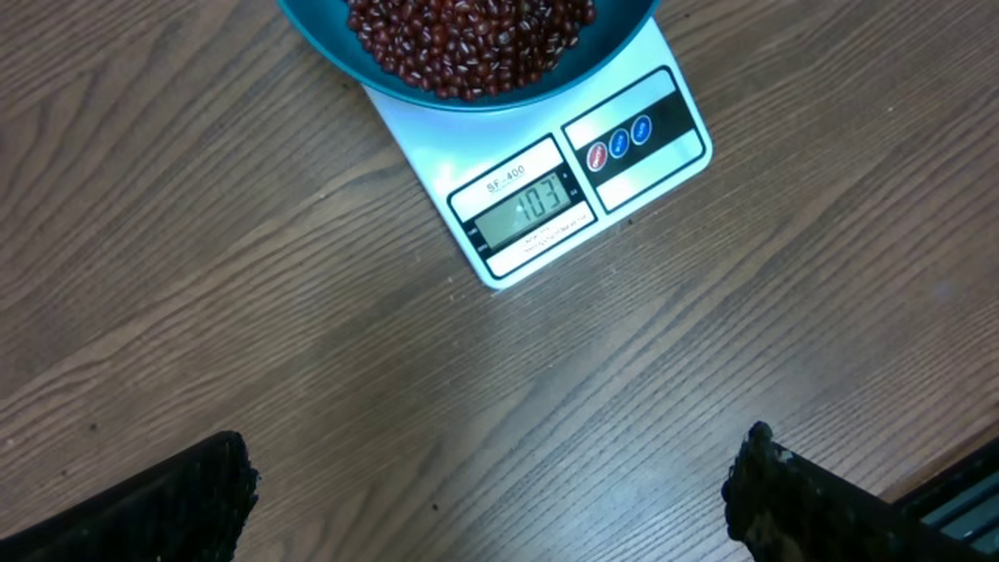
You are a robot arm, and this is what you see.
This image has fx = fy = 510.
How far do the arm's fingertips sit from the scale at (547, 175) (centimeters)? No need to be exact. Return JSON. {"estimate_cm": 21}
